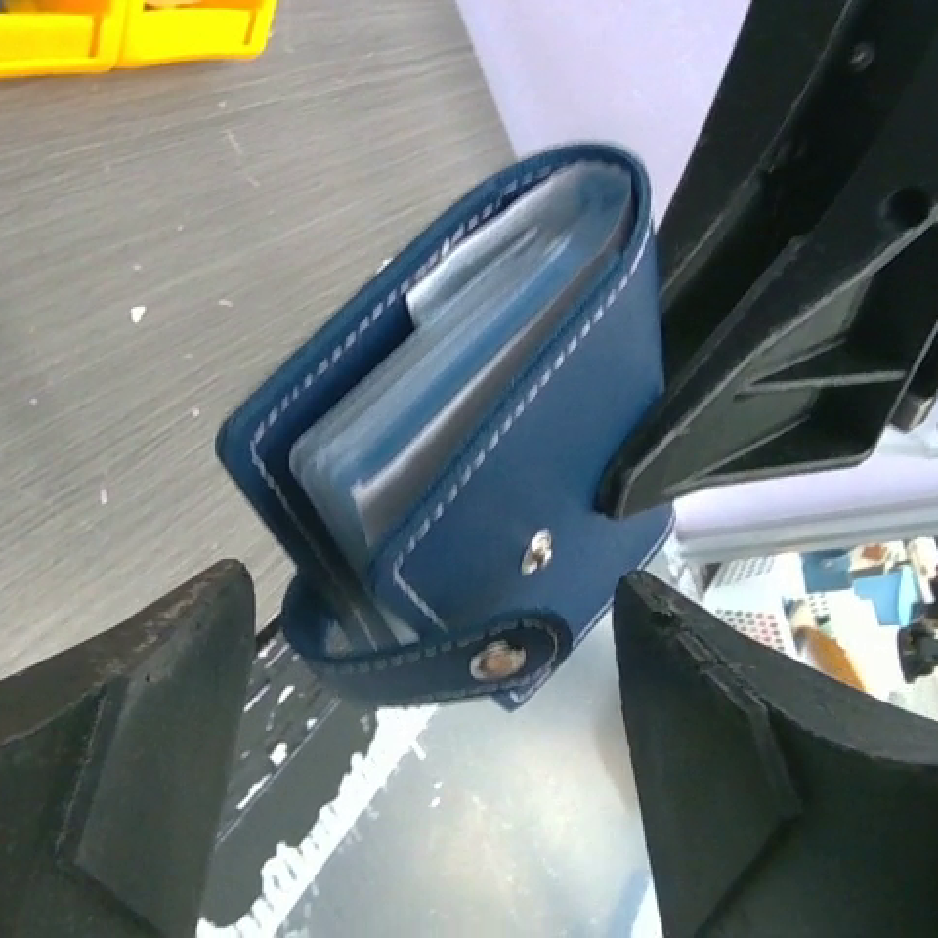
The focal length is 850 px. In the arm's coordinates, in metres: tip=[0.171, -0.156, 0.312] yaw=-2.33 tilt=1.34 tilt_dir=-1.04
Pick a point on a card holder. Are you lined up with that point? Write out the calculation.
Card holder: pixel (417, 448)
Where the gripper would land if it went straight down: (429, 575)
Gap right in the picture ≈ -0.029 m
Gap up in the picture ≈ 0.009 m
Picture right, in the arm's axes = (cos(yaw), sin(yaw)) = (cos(-2.33), sin(-2.33)) = (-0.688, -0.725)
Picture up, in the arm's axes = (-sin(yaw), cos(yaw)) = (0.725, -0.688)
Move = gap right × picture right + gap up × picture up = -0.029 × (-0.688, -0.725) + 0.009 × (0.725, -0.688) = (0.026, 0.015) m
New position = tip + move = (0.171, -0.156) + (0.026, 0.015) = (0.197, -0.141) m
Length of the move = √(0.026² + 0.015²) = 0.030 m
Lined up (within 0.02 m)? 0.030 ≥ 0.02, so no
